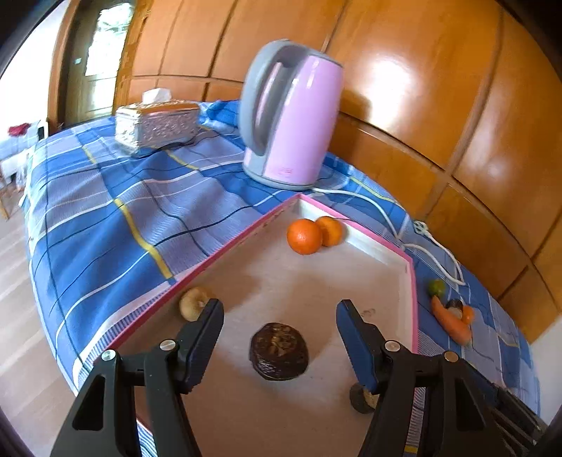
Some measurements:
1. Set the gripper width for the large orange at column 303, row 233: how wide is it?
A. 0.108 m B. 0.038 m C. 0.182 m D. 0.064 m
B. 0.038 m
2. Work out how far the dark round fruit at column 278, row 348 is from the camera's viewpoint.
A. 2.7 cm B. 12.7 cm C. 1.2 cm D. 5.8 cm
B. 12.7 cm
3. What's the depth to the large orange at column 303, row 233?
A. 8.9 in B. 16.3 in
A. 8.9 in
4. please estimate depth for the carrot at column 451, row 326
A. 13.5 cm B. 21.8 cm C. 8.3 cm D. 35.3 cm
B. 21.8 cm
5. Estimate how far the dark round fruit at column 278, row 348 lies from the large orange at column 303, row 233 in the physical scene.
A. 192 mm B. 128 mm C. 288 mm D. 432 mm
B. 128 mm
